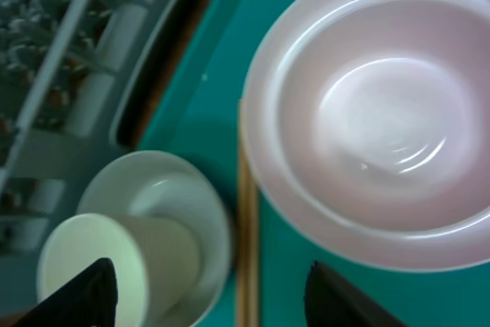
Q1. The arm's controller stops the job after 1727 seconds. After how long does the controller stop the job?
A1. 1727 seconds

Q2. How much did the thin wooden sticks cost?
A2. The photo can't show what the sticks cost, so I can't tell.

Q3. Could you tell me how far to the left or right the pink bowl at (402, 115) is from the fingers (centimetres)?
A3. 12.0 right

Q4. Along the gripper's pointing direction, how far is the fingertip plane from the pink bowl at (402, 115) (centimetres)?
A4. 14.0

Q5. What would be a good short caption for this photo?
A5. Dishes and thin wooden sticks on a green surface, seen from above a gripper.

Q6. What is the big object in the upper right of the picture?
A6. It is a pale pink bowl.

